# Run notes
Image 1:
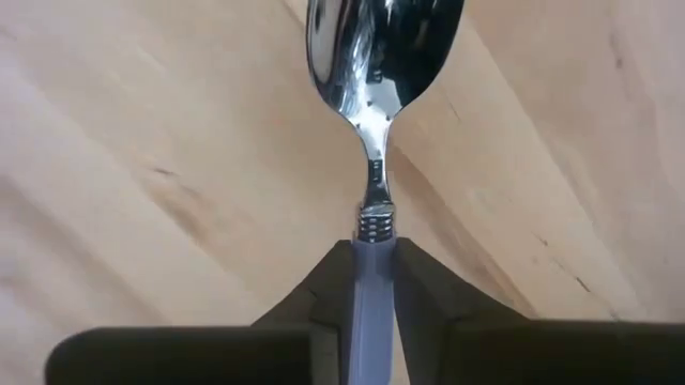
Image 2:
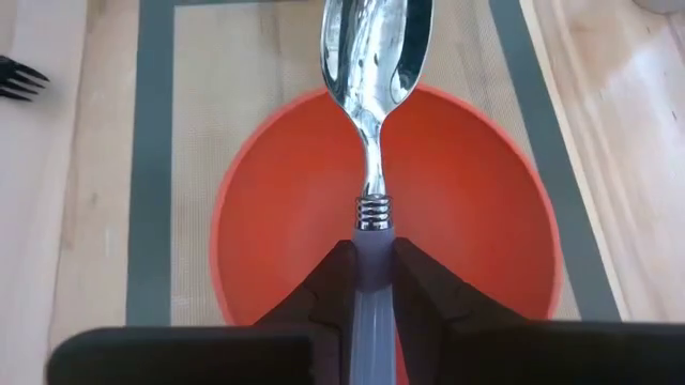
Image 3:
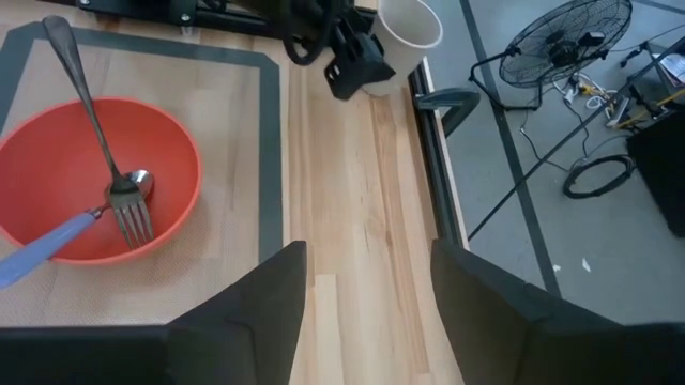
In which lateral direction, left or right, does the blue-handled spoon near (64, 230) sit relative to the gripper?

left

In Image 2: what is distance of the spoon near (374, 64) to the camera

10 cm

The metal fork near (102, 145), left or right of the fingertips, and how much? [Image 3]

left 22 cm

